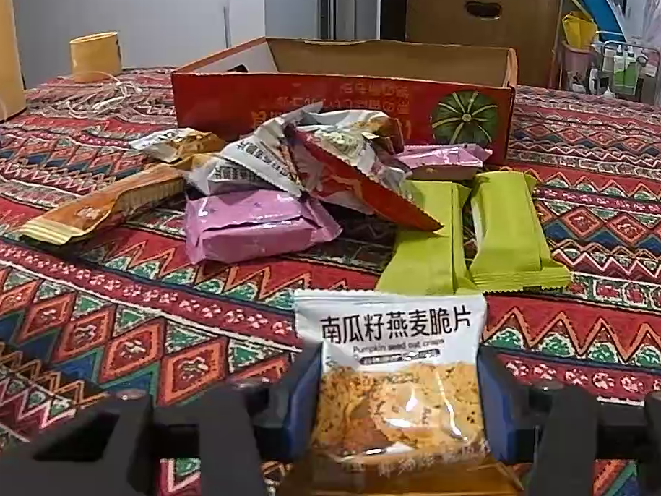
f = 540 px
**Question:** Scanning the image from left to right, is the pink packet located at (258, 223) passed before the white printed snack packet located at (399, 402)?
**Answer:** Yes.

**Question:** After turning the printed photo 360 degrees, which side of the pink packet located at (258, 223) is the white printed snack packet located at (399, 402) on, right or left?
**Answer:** Right.

